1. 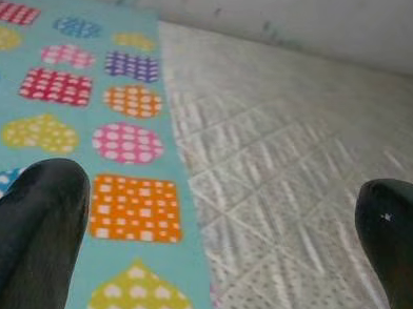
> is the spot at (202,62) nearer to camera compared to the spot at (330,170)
Nope.
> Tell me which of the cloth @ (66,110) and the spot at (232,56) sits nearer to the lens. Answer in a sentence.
Looking at the cloth @ (66,110) and the spot at (232,56), what sits nearer the lens is the cloth @ (66,110).
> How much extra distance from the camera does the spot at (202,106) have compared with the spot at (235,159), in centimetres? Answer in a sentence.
Seen from the camera, the spot at (202,106) lies further off than the spot at (235,159) by about 14.7 cm.
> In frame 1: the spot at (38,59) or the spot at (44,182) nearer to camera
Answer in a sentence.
In the comparison between the spot at (38,59) and the spot at (44,182), the closer to the camera is the spot at (44,182).
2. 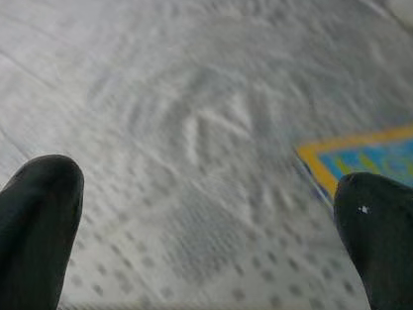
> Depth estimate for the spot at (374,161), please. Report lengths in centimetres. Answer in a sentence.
Along the camera's viewing axis, the spot at (374,161) is 41.0 cm out.
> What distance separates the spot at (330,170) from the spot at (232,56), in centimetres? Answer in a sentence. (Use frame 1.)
From the spot at (330,170) to the spot at (232,56) it is 56.8 cm.
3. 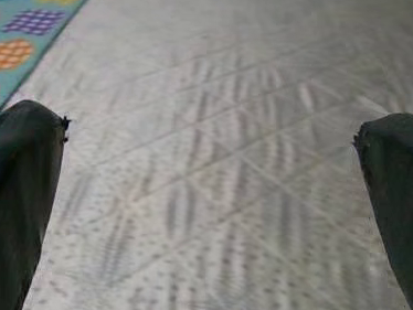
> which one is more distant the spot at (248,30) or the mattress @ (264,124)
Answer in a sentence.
Between the spot at (248,30) and the mattress @ (264,124), the object deeper in the scene is the spot at (248,30).
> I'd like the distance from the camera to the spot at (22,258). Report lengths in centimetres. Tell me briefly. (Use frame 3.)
The spot at (22,258) sits 7.9 cm from the camera.
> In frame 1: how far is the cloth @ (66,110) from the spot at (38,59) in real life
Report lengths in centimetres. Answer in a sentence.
Measured in 3D, the distance from the spot at (38,59) to the cloth @ (66,110) is 21.2 cm.
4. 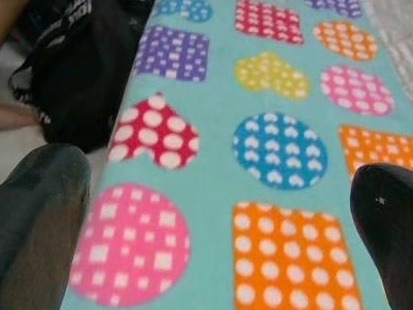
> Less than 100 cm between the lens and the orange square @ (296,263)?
Yep.
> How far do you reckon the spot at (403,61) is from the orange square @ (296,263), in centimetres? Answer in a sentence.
The distance of the spot at (403,61) from the orange square @ (296,263) is about 56.4 cm.
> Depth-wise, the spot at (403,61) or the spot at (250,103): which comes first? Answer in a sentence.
Comparing how far the spot at (403,61) and the spot at (250,103) are from the camera, the nearer is the spot at (250,103).
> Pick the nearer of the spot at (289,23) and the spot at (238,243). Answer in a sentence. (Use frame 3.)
Measured from the camera, the closer of the spot at (289,23) and the spot at (238,243) is the spot at (238,243).
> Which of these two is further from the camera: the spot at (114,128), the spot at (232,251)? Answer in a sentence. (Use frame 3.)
Of the pair the spot at (114,128) and the spot at (232,251), the one farther out is the spot at (114,128).
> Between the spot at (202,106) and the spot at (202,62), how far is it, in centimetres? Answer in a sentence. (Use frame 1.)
The actual distance between the spot at (202,62) and the spot at (202,106) is close to 27.0 cm.
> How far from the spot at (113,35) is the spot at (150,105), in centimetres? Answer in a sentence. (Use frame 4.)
The straight-line distance between the spot at (150,105) and the spot at (113,35) is 32.5 cm.
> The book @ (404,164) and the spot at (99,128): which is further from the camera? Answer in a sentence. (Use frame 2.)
Given the book @ (404,164) and the spot at (99,128), the farther one from the lens is the spot at (99,128).
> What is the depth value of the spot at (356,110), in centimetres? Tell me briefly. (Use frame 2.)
The depth of the spot at (356,110) is 50.2 cm.
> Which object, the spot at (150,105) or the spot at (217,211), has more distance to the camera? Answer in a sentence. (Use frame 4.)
Looking at the spot at (150,105) and the spot at (217,211), the one further back is the spot at (150,105).
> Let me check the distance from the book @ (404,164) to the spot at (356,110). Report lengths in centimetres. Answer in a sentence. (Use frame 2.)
The direct distance between the book @ (404,164) and the spot at (356,110) works out to 11.5 cm.
